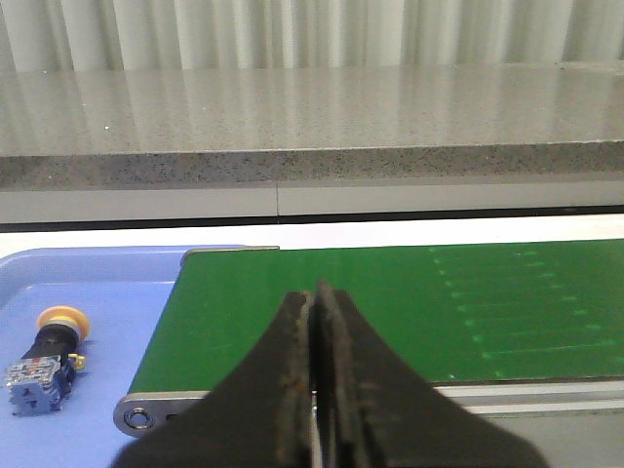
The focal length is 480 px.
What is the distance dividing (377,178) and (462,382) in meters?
0.321

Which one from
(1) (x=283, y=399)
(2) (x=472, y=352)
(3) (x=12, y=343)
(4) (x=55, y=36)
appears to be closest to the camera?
(1) (x=283, y=399)

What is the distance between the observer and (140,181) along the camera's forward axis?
0.546 meters

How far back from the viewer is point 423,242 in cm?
52.3

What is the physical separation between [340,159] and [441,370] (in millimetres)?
311

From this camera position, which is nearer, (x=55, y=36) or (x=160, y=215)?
(x=160, y=215)

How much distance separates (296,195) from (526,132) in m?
0.282

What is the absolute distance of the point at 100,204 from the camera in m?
0.561

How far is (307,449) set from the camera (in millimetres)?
68

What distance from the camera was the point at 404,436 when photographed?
0.060m

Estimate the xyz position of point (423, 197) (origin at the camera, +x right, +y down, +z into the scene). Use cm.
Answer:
(13.2, -1.8, 56.8)

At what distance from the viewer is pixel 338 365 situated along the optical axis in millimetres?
86

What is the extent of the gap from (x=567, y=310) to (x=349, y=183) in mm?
289

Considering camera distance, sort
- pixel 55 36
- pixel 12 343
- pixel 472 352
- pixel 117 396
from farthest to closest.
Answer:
pixel 55 36 → pixel 12 343 → pixel 117 396 → pixel 472 352

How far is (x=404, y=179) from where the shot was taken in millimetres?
552

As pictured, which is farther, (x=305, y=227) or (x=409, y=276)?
(x=305, y=227)

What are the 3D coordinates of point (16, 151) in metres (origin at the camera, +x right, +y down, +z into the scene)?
(-0.333, -0.068, 0.540)

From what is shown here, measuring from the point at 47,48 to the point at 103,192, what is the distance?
0.606 metres

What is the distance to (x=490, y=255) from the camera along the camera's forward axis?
0.370 m

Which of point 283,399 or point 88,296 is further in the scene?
point 88,296

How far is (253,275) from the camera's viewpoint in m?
0.354

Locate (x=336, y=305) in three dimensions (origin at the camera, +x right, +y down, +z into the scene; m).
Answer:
(0.005, 0.021, 0.107)

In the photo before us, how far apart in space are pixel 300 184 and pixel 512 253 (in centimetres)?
25.5
